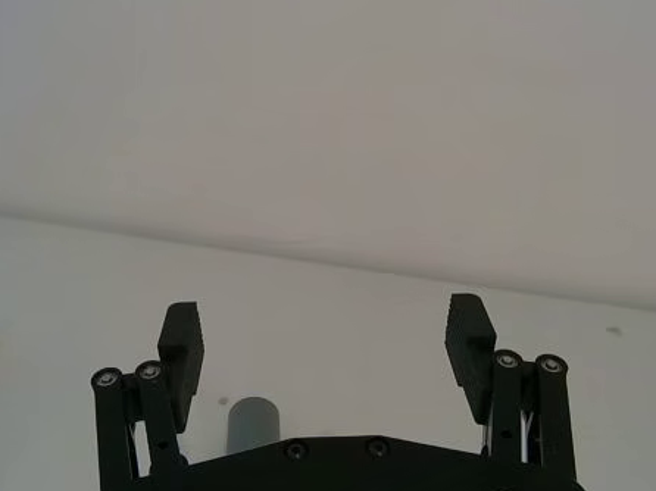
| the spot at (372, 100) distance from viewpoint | 48cm. |
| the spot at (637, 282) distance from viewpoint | 52cm. |
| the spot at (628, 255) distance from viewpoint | 51cm. |
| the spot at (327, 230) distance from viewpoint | 55cm. |
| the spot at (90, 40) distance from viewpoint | 50cm. |
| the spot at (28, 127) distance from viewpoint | 55cm. |
